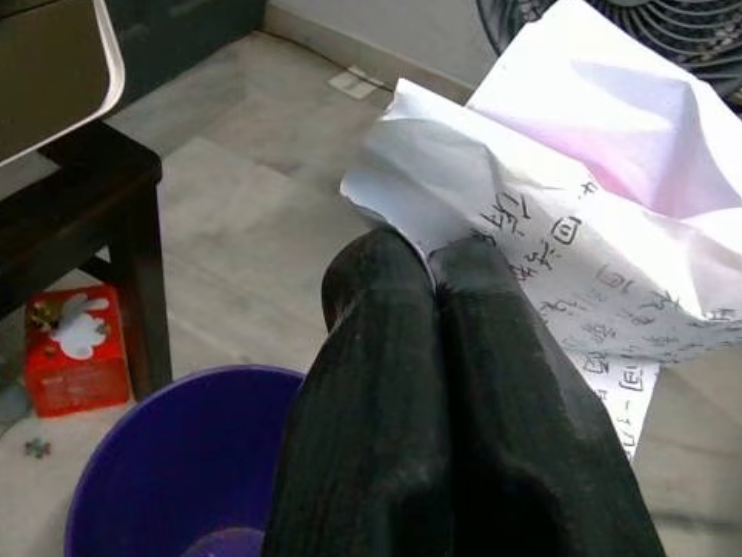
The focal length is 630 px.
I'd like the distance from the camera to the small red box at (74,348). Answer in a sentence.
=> Along the camera's viewing axis, the small red box at (74,348) is 0.767 m out.
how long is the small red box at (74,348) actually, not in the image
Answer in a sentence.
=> Taking its longest dimension, the small red box at (74,348) measures about 0.157 m.
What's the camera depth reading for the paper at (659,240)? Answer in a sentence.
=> The scene depth at the paper at (659,240) is 0.090 m.
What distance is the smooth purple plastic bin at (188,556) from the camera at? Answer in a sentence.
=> From the lens, the smooth purple plastic bin at (188,556) is about 0.726 m away.
